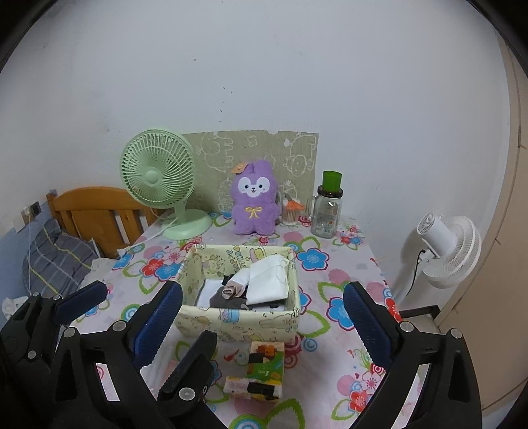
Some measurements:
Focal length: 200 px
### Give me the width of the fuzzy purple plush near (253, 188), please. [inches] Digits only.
4.8

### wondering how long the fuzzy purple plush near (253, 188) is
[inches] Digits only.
8.7

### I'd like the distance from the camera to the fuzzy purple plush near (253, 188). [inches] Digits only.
22.6

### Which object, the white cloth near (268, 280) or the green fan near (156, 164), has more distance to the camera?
green fan

